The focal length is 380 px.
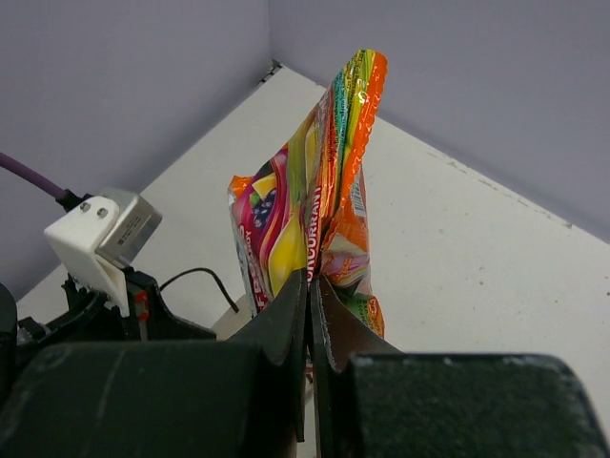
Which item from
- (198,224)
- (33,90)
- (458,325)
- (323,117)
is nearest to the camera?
(323,117)

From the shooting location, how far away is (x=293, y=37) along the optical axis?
0.76 m

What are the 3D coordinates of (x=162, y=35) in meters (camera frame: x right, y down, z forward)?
(-0.227, -0.300, 0.560)

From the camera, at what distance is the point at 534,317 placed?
23.45 inches

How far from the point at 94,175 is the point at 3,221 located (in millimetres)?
138

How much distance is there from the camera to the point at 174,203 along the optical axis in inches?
25.67

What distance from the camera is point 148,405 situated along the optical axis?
0.100ft

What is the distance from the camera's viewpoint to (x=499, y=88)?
58.4cm

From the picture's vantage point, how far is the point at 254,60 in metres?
0.79

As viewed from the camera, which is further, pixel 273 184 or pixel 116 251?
pixel 116 251

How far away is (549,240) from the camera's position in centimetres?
66.1

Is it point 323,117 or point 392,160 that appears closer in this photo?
point 323,117

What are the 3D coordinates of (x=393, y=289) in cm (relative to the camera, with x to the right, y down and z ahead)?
(12.9, 8.8, 60.3)

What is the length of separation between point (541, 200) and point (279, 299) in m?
0.73

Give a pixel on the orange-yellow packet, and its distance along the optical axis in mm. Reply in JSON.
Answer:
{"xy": [319, 210], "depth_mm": 134}

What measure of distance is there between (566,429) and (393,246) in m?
0.62

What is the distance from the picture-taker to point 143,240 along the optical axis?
0.770 feet

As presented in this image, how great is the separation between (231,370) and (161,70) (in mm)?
666
